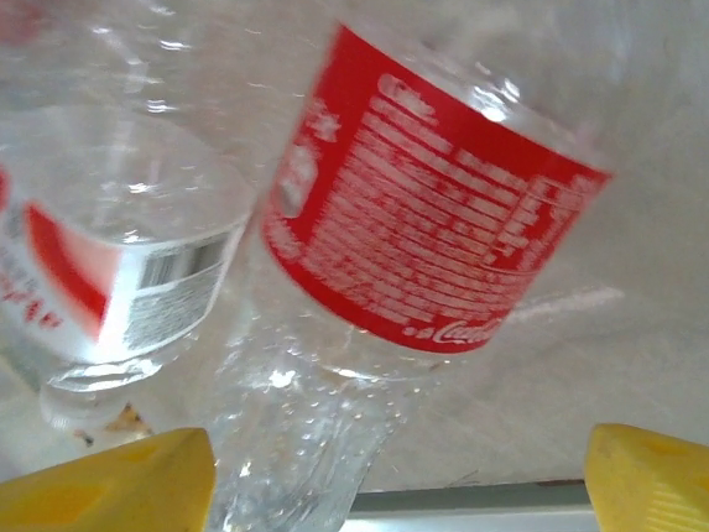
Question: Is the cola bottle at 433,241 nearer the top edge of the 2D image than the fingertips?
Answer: Yes.

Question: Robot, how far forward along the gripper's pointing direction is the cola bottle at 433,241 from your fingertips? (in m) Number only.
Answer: 0.009

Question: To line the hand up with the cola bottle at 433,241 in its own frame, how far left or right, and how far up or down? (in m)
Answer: 0.006 to the right, 0.040 up

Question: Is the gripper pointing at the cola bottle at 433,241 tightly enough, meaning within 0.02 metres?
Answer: No.

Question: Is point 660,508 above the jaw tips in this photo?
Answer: No.

